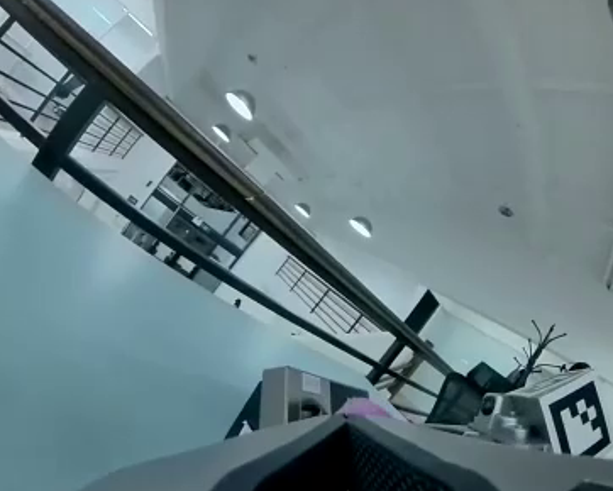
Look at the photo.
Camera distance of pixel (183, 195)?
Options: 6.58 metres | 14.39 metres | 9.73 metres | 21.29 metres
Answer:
6.58 metres
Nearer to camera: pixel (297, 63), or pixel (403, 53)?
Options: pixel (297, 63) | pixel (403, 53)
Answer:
pixel (403, 53)
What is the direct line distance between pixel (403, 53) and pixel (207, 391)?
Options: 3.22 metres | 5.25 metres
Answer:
3.22 metres
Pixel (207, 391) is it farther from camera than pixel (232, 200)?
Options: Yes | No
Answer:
No
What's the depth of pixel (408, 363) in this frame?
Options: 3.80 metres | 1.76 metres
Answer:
3.80 metres
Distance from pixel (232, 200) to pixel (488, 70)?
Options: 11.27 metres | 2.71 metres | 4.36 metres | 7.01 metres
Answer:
2.71 metres
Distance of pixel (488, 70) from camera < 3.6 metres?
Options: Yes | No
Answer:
Yes
